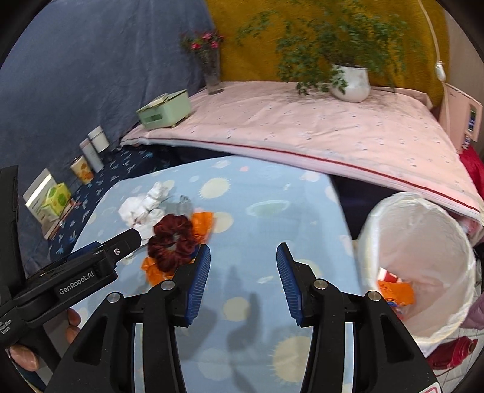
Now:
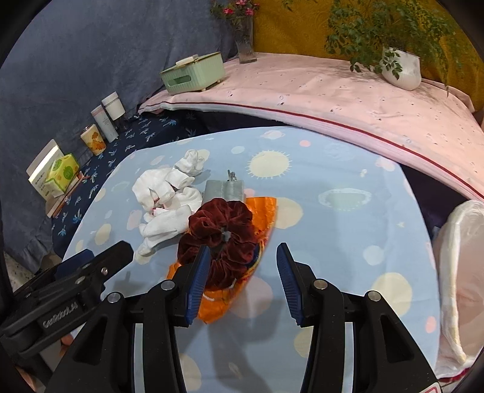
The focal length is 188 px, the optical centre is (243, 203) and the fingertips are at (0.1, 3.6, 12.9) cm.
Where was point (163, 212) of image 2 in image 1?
[139, 226]
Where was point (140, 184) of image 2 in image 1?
[124, 208]
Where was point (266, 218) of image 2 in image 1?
[206, 226]
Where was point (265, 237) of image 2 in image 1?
[204, 239]
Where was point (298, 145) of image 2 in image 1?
[238, 171]
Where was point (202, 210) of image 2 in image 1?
[161, 221]
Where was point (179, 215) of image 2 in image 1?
[149, 227]
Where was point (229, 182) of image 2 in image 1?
[180, 203]
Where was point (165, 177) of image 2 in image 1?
[141, 202]
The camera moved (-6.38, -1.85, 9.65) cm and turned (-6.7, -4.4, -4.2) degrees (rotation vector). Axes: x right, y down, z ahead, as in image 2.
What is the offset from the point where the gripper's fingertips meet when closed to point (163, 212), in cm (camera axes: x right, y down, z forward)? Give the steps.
Match in image 1: (139, 226)
Lens distortion: too large to triangulate
Estimated depth ≈ 21.0 cm
Right of the camera ≈ -9.5 cm
Down from the camera ≈ 1.1 cm
Offset = (right, down, depth) - fingertips = (-9.5, 1.1, 21.0) - (0.1, 3.6, 12.9) = (-9.6, -2.5, 8.1) cm
Would closing now pinch that exact spot? no
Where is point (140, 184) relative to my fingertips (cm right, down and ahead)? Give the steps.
Match in image 1: (124, 208)
Lens distortion: too large to triangulate
Estimated depth ≈ 26.4 cm
Right of the camera ≈ -16.2 cm
Down from the camera ≈ -3.0 cm
Offset = (right, down, depth) - fingertips = (-16.2, -3.0, 26.4) - (0.1, 3.6, 12.9) = (-16.3, -6.6, 13.5) cm
Would closing now pinch that exact spot? no
